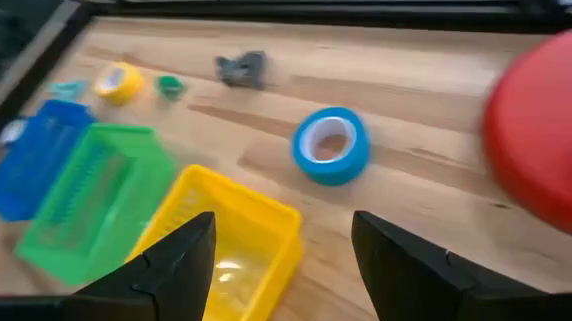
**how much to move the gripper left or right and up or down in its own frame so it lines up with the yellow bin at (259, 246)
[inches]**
0.3 inches to the left, 3.9 inches down

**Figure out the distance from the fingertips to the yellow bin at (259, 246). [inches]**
approx. 6.6 inches

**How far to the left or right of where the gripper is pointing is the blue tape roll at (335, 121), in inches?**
2.1 inches to the right

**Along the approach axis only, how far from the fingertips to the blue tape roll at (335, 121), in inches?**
approx. 6.7 inches

